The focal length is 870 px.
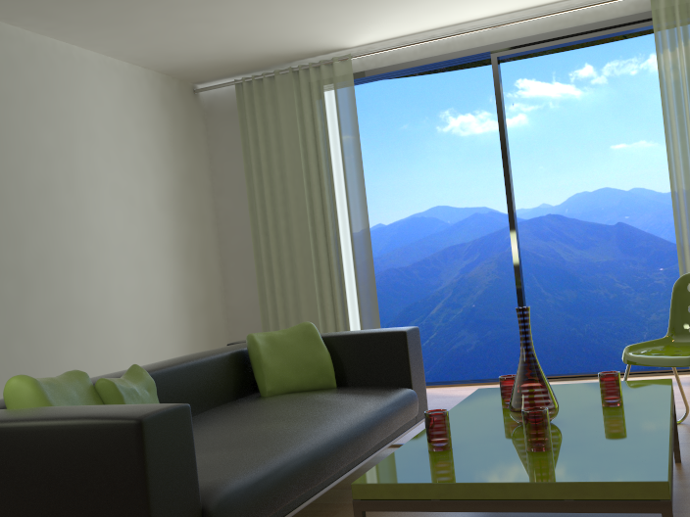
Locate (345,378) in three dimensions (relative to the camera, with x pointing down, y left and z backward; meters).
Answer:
(0.61, 0.00, -4.40)

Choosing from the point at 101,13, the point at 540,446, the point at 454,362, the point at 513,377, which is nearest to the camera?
the point at 540,446

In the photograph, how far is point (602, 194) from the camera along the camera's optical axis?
39.9 ft

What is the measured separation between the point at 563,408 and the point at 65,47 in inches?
160

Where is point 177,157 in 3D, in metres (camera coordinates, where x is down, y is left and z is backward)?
(-0.80, 1.32, -6.81)

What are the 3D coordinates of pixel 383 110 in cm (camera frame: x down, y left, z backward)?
(-214, -55, -1268)

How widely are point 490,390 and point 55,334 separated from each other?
2.76 metres

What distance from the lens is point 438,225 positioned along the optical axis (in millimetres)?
12662

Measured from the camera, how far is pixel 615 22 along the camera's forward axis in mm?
6146

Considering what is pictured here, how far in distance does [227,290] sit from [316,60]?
201 centimetres

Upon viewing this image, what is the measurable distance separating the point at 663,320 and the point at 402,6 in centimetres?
768

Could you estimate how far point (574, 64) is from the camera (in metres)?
12.3

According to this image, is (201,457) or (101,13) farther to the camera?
(101,13)

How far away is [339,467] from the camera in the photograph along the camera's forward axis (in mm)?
3178

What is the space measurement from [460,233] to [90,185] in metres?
7.68

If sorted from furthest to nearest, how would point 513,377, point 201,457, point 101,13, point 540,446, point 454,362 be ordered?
point 454,362, point 101,13, point 513,377, point 201,457, point 540,446

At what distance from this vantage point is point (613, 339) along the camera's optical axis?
39.9ft

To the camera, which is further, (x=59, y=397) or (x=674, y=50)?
(x=674, y=50)

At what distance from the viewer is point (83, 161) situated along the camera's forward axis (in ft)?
18.6

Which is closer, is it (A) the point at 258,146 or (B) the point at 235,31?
(B) the point at 235,31

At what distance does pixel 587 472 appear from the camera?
2250 mm

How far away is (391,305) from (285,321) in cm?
575

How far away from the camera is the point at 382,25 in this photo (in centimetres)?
618
